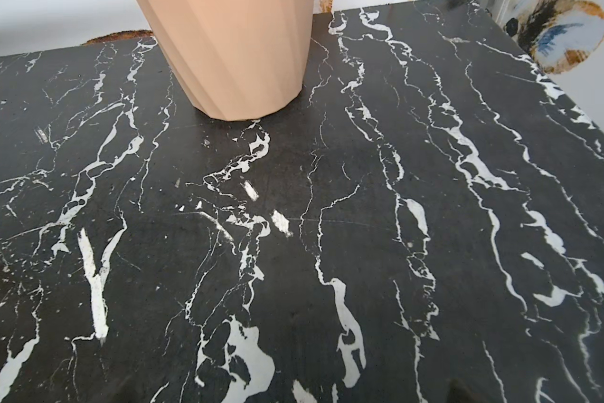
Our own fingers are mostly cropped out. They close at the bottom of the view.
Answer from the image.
lateral/vertical alignment correction for the green plant at x=224, y=21
left by 4.4 centimetres and up by 9.7 centimetres

Along the approach axis, how far is the green plant at x=224, y=21 ahead of the jaws?
16.2 centimetres

